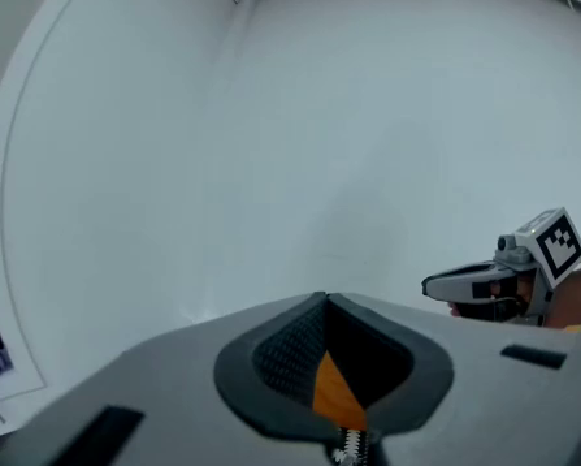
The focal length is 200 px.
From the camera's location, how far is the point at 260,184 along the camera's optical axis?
3.437 feet

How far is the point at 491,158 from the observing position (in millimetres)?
561

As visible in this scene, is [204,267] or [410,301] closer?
[410,301]

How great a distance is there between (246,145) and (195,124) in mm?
461

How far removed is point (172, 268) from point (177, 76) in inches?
47.86

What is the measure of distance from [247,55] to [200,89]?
1.301ft

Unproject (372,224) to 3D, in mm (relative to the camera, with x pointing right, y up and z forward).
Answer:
(368, 32, 836)

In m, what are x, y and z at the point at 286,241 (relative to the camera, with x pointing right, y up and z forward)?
(-0.021, -0.044, 1.021)

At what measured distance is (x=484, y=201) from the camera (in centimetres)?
60.8

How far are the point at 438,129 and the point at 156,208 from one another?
61.83 inches

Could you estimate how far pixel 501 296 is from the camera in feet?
0.46

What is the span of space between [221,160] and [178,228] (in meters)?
0.53

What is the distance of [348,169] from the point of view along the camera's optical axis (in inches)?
33.44

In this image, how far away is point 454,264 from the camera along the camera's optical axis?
0.69 meters

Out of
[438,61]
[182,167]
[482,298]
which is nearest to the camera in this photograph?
[482,298]

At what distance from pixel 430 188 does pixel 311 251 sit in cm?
64.1

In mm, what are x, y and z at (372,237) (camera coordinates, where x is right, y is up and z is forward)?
(369, -28, 843)

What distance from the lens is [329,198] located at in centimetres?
90.4

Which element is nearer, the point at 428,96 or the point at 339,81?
the point at 428,96

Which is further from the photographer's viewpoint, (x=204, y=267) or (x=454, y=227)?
(x=204, y=267)

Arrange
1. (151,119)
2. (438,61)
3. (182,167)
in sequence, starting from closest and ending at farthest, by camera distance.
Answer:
(438,61) → (151,119) → (182,167)

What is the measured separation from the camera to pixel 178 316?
1322 millimetres

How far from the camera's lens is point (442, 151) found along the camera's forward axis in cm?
66.1
